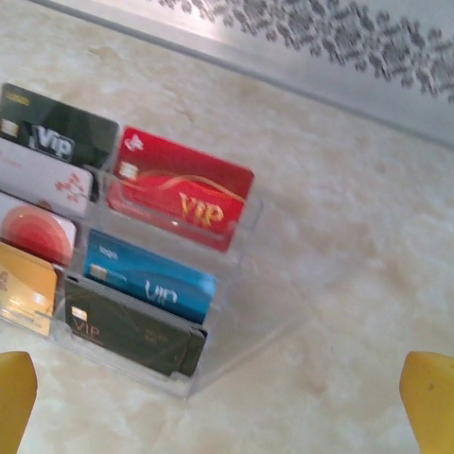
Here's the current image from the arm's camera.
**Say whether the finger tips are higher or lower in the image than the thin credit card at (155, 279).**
lower

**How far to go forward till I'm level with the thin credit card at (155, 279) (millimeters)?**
124mm

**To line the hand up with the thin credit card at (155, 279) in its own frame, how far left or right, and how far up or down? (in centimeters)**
3.8cm to the left / 5.4cm down

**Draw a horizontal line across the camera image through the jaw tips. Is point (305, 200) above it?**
yes

